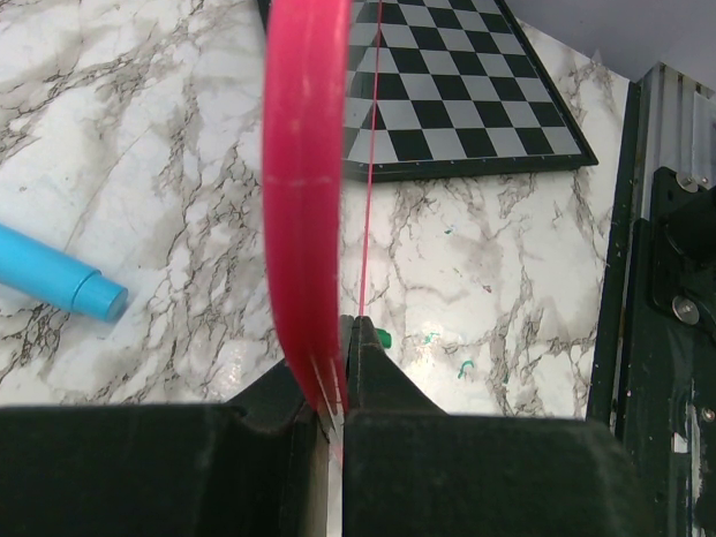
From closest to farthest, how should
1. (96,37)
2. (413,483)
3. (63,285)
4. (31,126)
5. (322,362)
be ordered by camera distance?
(413,483)
(322,362)
(63,285)
(31,126)
(96,37)

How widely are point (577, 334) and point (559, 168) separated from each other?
17.9 cm

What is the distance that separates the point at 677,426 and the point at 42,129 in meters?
0.563

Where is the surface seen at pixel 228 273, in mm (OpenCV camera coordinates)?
(-94, 4, 330)

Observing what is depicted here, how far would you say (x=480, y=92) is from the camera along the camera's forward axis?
0.468 meters

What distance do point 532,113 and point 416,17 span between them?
16.6 centimetres

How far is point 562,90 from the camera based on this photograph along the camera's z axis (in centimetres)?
54.8

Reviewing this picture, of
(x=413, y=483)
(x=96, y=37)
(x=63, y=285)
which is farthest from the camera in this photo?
(x=96, y=37)

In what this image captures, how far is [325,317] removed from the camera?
0.064 metres

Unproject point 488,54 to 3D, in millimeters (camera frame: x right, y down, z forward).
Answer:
(146, -240, 503)

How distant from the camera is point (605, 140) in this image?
528 mm

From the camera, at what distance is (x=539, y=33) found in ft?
1.939

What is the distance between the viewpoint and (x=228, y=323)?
1.030 ft

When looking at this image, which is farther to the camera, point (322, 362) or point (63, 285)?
point (63, 285)

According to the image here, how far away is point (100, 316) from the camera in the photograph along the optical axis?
277 mm

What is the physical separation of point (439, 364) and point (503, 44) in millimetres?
393

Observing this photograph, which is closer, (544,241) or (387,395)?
(387,395)

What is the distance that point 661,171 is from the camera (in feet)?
1.685

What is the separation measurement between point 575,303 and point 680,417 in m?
0.126

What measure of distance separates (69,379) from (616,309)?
443 millimetres

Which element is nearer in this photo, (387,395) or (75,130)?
(387,395)

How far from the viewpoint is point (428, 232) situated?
1.298ft

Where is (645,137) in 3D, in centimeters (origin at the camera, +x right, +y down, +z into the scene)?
(35.5, -16.2, 55.1)
